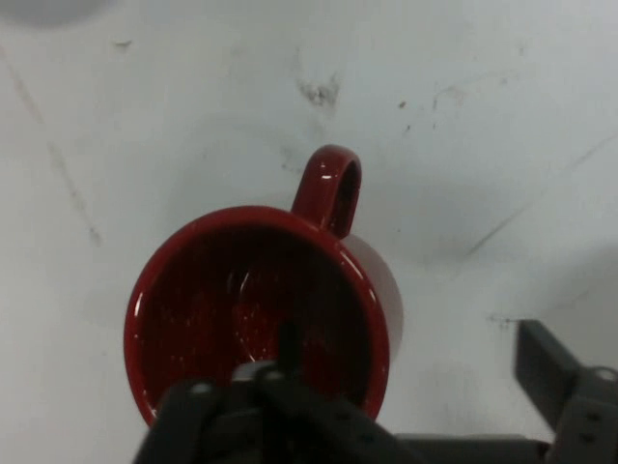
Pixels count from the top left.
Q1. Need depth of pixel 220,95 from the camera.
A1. About 299 mm from the camera.

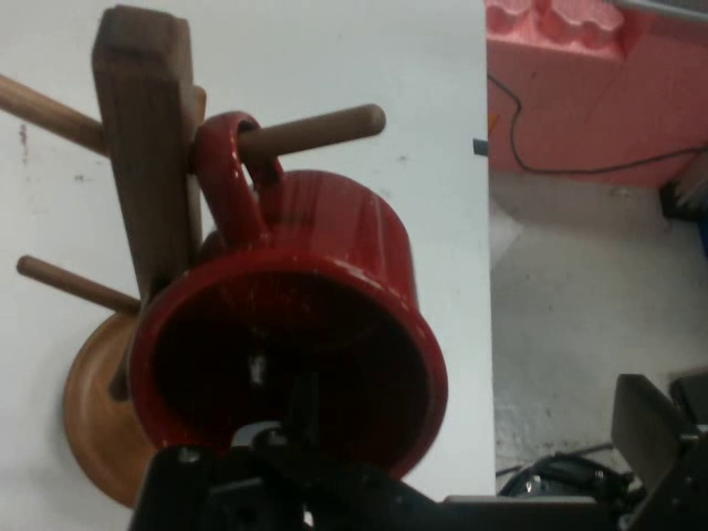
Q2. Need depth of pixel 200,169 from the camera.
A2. About 199 mm from the camera.

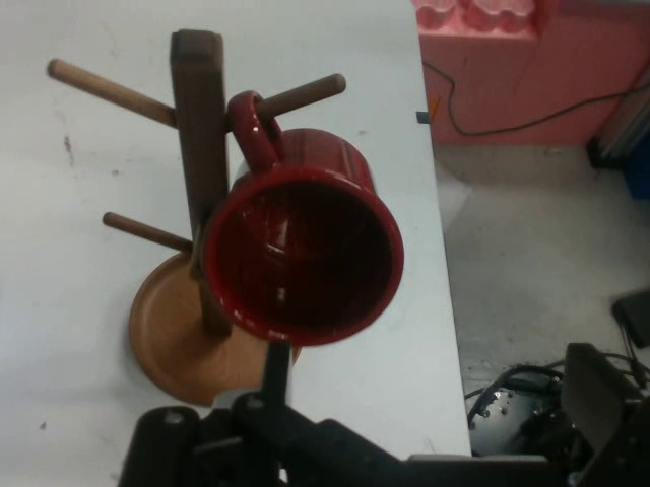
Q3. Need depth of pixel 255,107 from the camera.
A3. About 297 mm from the camera.

